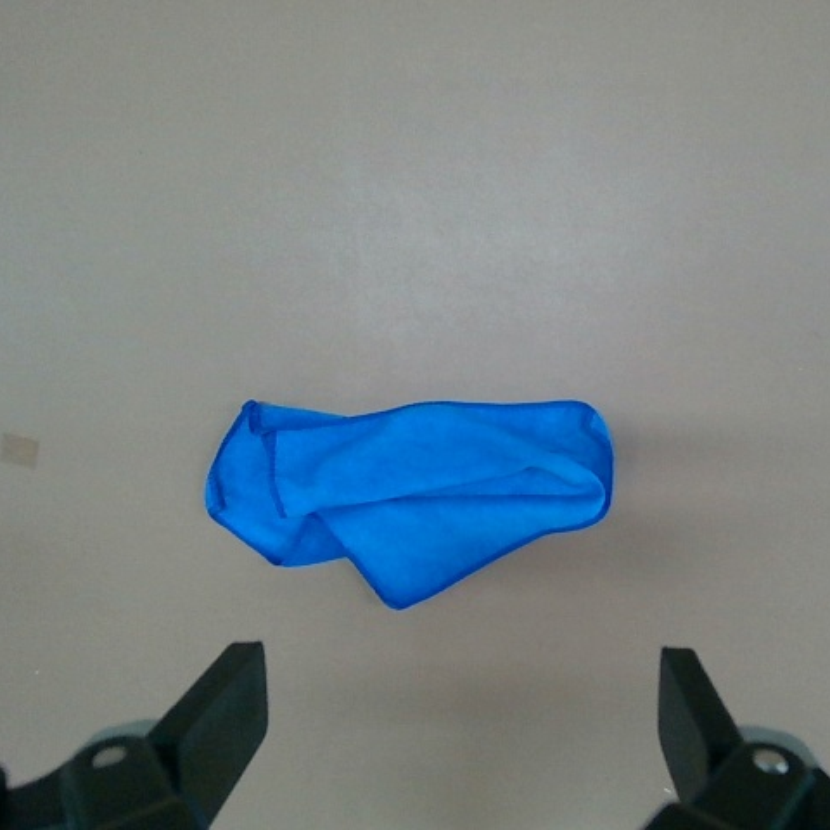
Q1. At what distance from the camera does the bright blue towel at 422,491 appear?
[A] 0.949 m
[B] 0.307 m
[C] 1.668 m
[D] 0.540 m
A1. [D]

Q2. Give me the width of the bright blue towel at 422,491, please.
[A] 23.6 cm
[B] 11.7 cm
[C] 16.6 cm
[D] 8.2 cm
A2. [C]

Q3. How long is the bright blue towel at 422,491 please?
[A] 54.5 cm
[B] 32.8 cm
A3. [B]

